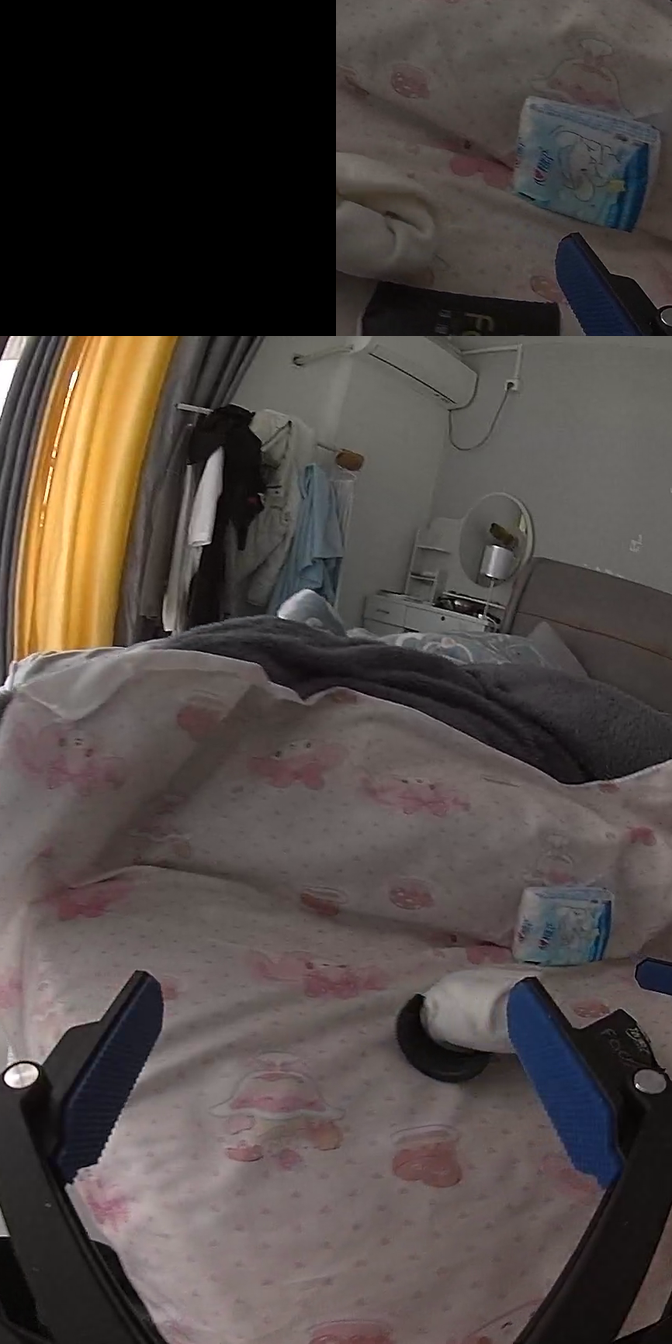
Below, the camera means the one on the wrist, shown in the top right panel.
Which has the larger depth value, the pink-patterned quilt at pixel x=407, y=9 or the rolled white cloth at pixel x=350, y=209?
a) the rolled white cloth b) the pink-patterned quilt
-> b
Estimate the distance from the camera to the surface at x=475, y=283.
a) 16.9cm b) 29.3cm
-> a
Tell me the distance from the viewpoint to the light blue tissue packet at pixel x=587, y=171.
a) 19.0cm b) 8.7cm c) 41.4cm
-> a
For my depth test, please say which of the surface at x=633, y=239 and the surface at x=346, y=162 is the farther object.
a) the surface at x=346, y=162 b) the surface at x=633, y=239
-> b
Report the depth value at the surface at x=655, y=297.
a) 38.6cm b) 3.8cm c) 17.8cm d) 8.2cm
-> c
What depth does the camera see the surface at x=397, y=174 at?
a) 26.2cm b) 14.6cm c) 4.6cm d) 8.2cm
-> b
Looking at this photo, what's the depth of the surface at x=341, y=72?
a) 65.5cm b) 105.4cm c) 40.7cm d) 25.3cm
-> d
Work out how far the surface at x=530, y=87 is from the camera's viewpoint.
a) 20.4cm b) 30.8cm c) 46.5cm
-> a
